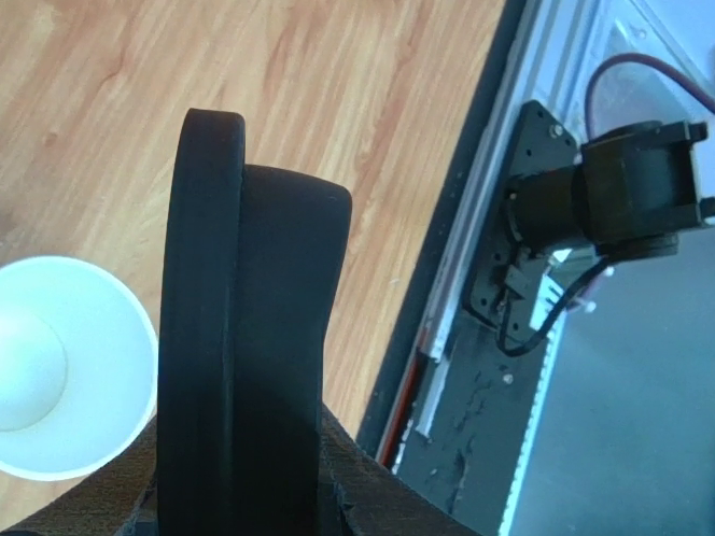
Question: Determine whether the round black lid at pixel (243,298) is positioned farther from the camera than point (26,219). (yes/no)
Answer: No.

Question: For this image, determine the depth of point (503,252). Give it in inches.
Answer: ~22.7 in.

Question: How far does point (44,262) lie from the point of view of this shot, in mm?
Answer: ~263 mm.

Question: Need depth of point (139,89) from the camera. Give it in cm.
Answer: ~39.8 cm.

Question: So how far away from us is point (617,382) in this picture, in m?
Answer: ~0.669 m.

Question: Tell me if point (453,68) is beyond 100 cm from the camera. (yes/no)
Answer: No.

